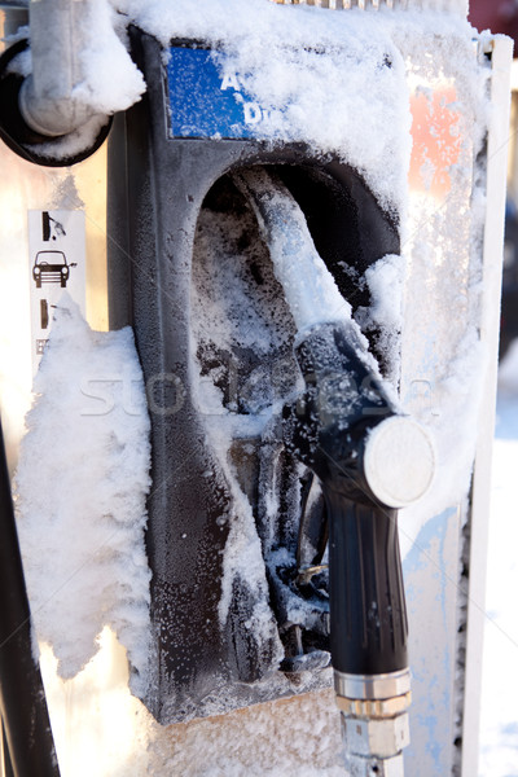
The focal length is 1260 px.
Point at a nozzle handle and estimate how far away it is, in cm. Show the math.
Location: (365, 588)
Opposite edges: (356, 503), (373, 674)
Size in pixels = sqrt((373 - 356)^2 + (674 - 503)^2) = 172 px
Physical size ≈ 10.1 cm
Distance = focal length * physical size / size in pixels = 1260 * 10.1 / 172 = 74.0 cm
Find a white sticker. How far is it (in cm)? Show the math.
Location: (55, 270)
Opposite edges: (34, 372), (61, 210)
Size in pixels = sqrt((61 - 34)^2 + (372 - 210)^2) = 164 px
Physical size ≈ 10.3 cm
Distance = focal length * physical size / size in pixels = 1260 * 10.3 / 164 = 79.1 cm
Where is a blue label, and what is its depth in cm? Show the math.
Location: (207, 99)
Opposite edges: (168, 61), (254, 136)
Size in pixels = sqrt((254 - 168)^2 + (136 - 61)^2) = 114 px
Physical size ≈ 6.9 cm
Distance = focal length * physical size / size in pixels = 1260 * 6.9 / 114 = 76.3 cm
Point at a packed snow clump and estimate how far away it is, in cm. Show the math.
Location: (86, 496)
Opposite edges: (66, 294), (82, 667)
Size in pixels = sqrt((82 - 66)^2 + (667 - 294)^2) = 373 px
Physical size ≈ 23.7 cm
Distance = focal length * physical size / size in pixels = 1260 * 23.7 / 373 = 80.1 cm
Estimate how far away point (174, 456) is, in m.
0.796
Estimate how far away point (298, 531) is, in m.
0.840
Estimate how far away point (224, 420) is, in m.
0.829
